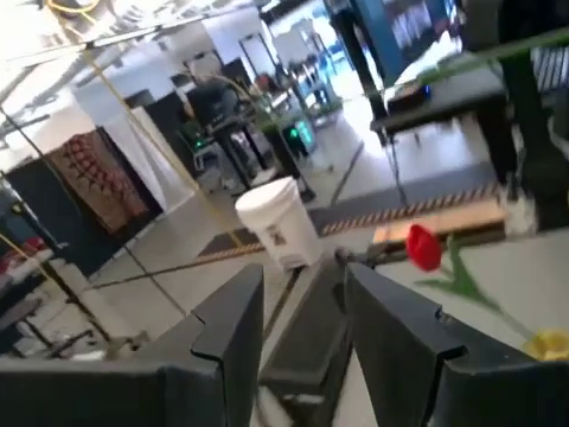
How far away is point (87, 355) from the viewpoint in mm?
2860

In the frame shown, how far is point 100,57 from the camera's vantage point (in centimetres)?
515.6

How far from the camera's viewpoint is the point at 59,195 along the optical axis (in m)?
4.69

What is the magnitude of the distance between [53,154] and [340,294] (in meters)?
5.03

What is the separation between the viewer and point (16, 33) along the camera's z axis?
4117 millimetres

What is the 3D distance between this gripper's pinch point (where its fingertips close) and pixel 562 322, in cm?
60.4

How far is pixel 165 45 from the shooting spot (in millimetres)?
5349

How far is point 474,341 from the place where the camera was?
0.207ft

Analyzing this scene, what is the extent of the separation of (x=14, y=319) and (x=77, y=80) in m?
3.92

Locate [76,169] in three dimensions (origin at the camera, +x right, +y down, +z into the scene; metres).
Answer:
(-2.735, -0.584, 4.949)

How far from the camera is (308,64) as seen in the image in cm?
530.9

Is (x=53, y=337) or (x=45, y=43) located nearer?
(x=53, y=337)

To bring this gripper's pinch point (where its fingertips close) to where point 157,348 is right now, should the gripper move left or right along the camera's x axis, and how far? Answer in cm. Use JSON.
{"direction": "left", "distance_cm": 2.7}

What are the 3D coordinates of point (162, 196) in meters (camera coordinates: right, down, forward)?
(-1.845, -0.260, 5.773)

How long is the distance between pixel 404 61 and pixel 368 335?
1364 millimetres

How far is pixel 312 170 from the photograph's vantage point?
4.55 m

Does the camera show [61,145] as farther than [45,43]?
Yes

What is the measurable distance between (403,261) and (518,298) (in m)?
0.25

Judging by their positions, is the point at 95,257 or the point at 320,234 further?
the point at 95,257

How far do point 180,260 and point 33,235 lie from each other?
1.76 meters

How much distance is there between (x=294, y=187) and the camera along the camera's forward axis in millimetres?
2582

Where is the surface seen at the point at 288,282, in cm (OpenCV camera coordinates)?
(2.7, 49.2, 272.2)

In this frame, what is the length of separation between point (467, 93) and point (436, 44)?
47.8 cm

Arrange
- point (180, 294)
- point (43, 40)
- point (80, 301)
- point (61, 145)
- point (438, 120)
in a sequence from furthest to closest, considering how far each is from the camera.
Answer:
point (61, 145) > point (43, 40) > point (180, 294) > point (80, 301) > point (438, 120)

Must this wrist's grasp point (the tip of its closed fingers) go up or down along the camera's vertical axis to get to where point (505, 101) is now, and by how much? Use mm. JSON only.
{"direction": "up", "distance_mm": 339}

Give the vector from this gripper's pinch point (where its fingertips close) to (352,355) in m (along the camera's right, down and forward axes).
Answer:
(0.115, 0.235, 0.580)

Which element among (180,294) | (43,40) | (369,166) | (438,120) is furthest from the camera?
(43,40)
